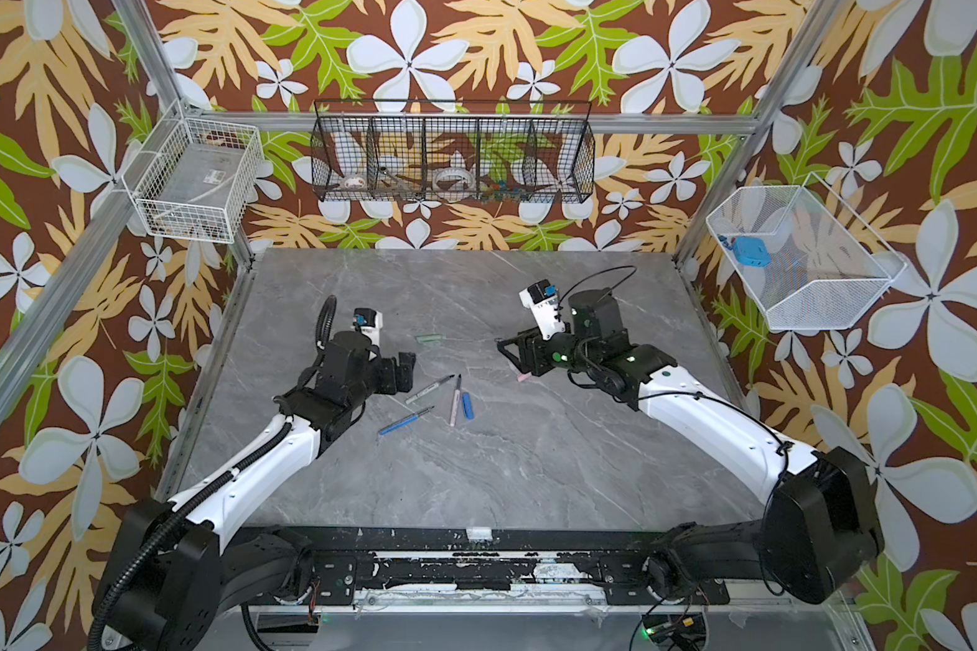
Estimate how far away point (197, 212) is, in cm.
78.1
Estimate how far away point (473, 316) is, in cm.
110.6
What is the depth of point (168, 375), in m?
0.92
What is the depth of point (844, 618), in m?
0.72
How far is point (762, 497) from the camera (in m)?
0.46
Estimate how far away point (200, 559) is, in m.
0.40
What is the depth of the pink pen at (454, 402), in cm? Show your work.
Edges: (454, 378), (454, 426)
True size ≈ 10.3 cm
Size in pixels = 426 - 378 = 48 px
Focal length ≈ 460 px
Depth = focal length · true size / size in pixels = 460 · 10.3 / 48 = 98.7 cm
